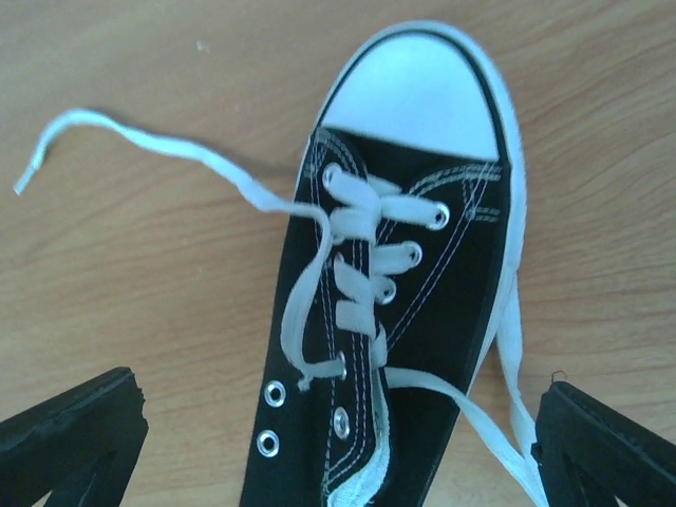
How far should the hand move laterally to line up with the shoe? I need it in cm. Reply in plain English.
The horizontal offset in the image from the tool tip to the shoe is 1.9 centimetres right.
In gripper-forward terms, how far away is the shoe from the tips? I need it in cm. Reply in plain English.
The shoe lies ahead of the gripper tips, along the gripper axis, by 5.8 centimetres.
